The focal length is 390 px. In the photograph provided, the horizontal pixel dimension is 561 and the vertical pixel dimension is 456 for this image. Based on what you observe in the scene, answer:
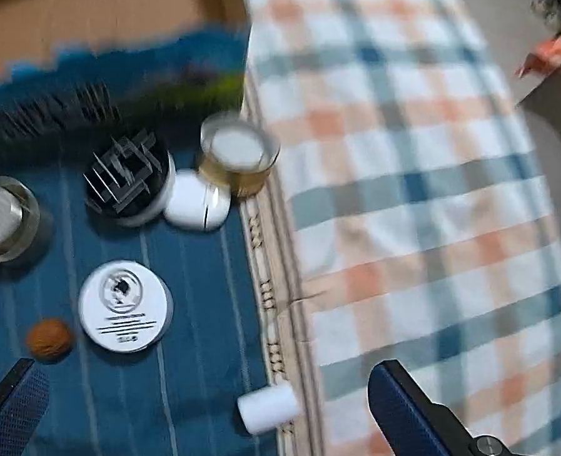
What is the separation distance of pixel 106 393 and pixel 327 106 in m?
0.320

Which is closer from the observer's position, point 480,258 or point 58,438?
point 58,438

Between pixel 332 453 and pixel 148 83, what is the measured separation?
324 millimetres

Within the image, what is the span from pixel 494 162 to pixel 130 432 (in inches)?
17.06

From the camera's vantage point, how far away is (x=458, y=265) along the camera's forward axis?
1.090ft

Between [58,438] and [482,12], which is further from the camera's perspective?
[482,12]

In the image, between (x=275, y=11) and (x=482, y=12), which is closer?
(x=275, y=11)

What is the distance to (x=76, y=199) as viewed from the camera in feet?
0.986

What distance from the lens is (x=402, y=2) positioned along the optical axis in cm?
40.6

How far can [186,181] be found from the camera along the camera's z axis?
0.302m

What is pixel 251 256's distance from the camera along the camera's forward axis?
310 millimetres

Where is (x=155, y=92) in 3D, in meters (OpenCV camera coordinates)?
(-0.091, -0.104, 0.268)

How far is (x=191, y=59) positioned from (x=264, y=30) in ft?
0.532

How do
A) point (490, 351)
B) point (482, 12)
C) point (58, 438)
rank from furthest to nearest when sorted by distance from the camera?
point (482, 12), point (490, 351), point (58, 438)

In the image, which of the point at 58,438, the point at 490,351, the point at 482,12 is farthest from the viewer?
the point at 482,12

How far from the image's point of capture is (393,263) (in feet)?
1.063

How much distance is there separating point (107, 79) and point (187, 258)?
152 mm

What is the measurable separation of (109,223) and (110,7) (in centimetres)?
25.8

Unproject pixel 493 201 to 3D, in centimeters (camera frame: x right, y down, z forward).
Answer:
(22.1, -3.0, 35.2)

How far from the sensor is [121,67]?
0.747ft

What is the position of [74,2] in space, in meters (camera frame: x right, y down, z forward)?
(-0.227, -0.275, 0.350)

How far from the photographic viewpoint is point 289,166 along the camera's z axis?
332 mm

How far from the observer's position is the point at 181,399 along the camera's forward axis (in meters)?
0.275
